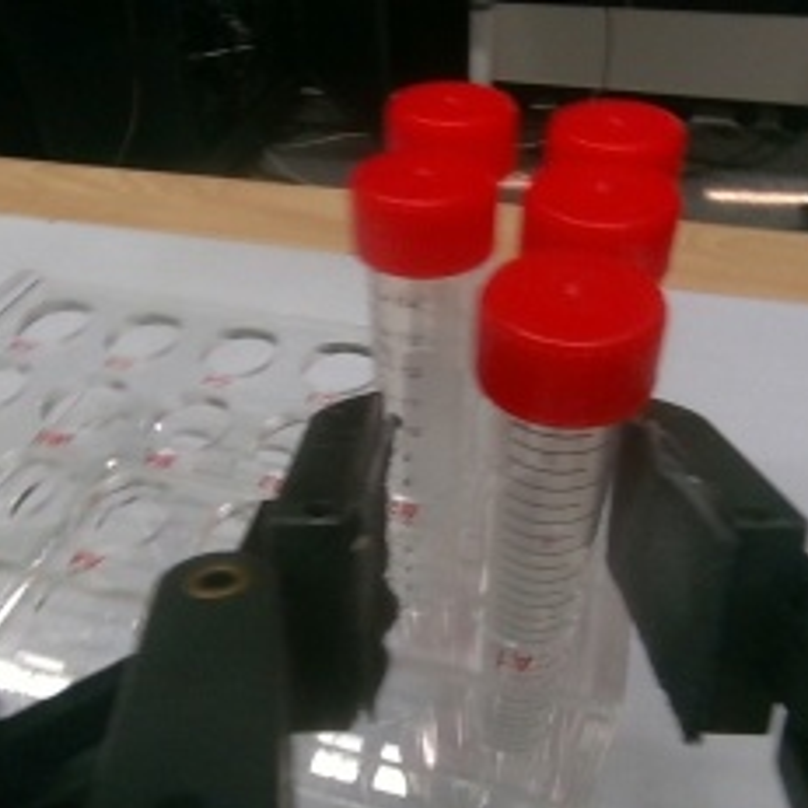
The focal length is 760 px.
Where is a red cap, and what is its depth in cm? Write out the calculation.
Location: (571, 306)
Edge pixels: (479, 333), (660, 345)
Span in the image = √((660 - 479)² + (345 - 333)²) = 181 px
Actual span ≈ 1.9 cm
Depth = focal length · actual span / span in the image = 760 · 1.9 / 181 = 8.0 cm
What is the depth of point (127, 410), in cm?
15.6
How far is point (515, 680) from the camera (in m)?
0.109
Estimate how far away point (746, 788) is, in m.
0.164
